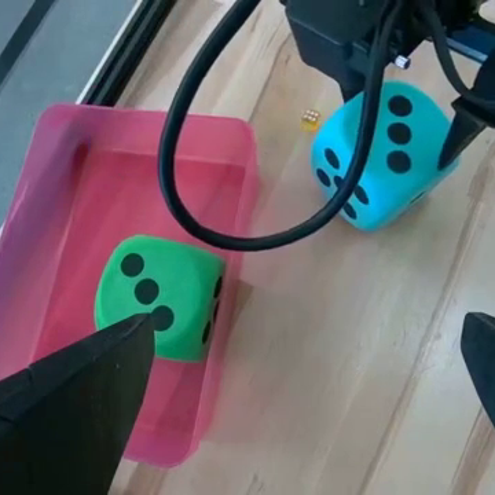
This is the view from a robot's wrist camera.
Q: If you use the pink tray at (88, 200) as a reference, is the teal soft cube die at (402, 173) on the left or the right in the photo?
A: right
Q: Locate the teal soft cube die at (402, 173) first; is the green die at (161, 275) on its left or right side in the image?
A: left
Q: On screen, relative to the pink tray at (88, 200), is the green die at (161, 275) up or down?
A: down
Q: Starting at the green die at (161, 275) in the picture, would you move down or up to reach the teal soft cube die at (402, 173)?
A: up
